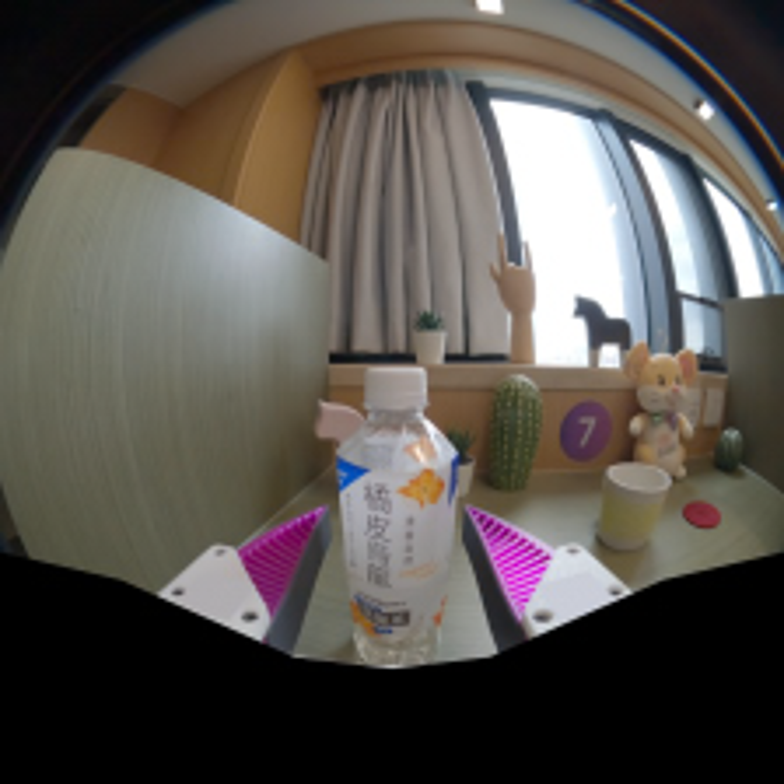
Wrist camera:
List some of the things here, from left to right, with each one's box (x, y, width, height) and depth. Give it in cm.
1. gray curtain: [301, 70, 207, 284]; 77.8 cm
2. clear plastic bottle: [336, 368, 122, 300]; 13.2 cm
3. small potted plant: [413, 312, 31, 52]; 54.7 cm
4. small potted plant: [448, 427, 28, 70]; 45.9 cm
5. green cactus: [490, 374, 52, 116]; 43.5 cm
6. wooden hand model: [490, 234, 46, 130]; 57.3 cm
7. black horse figurine: [574, 298, 56, 70]; 52.5 cm
8. white yellow cup: [598, 462, 74, 88]; 23.4 cm

